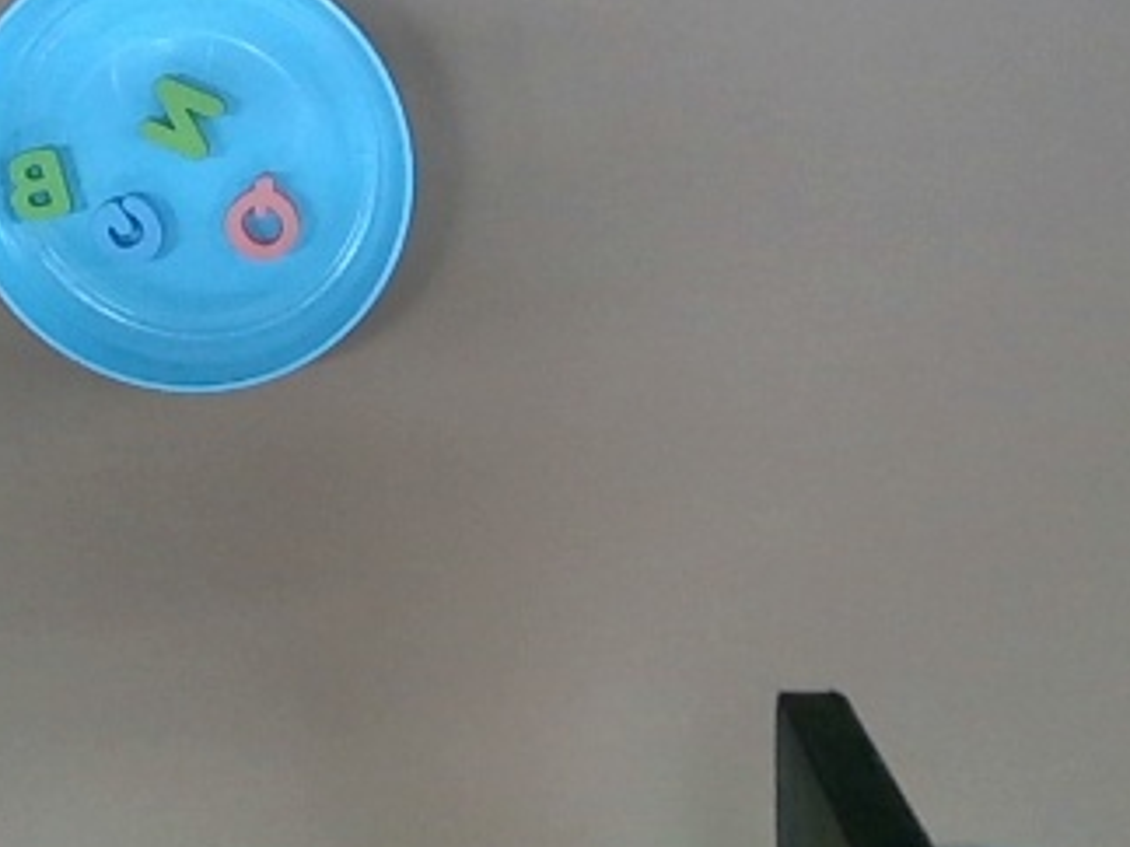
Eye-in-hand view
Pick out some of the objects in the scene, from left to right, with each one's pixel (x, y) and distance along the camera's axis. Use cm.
- green letter: [36, 183], 59.6 cm
- green letter: [187, 103], 58.7 cm

